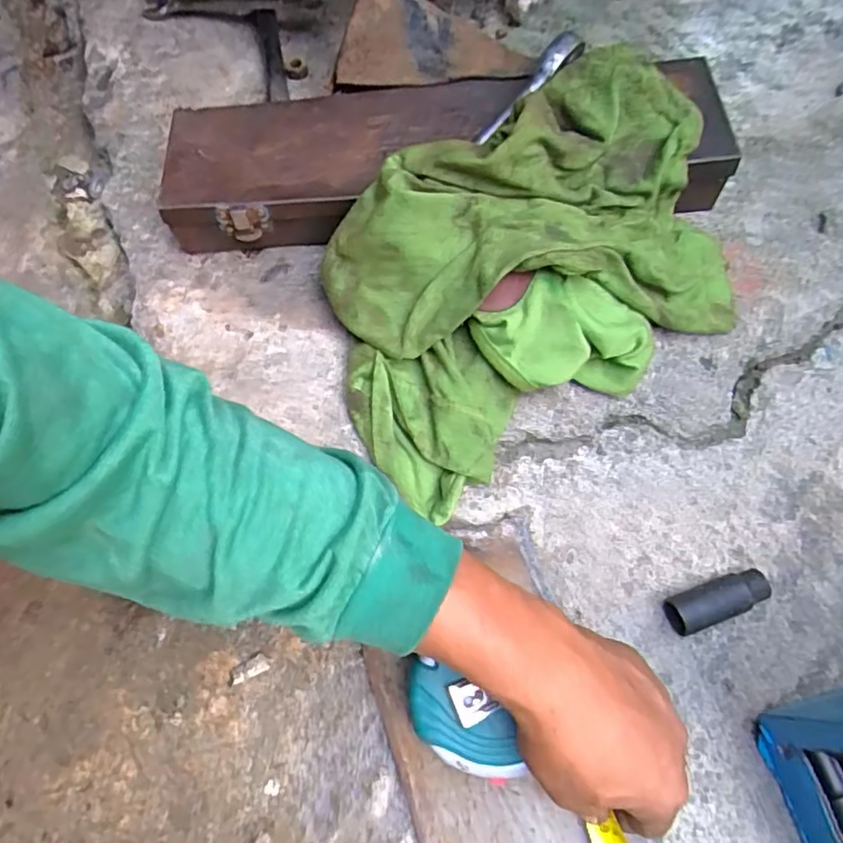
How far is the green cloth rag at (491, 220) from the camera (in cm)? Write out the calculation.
Opposite edges: (346, 377), (702, 132)
Real span ≈ 28.9 cm
Span in pixels = √((702 − 346)² + (377 − 132)²) = 432 px
Focal length ≈ 590 px
Distance from the camera = focal length × real span ÷ span in pixels = 590 × 28.9 ÷ 432 = 39.5 cm
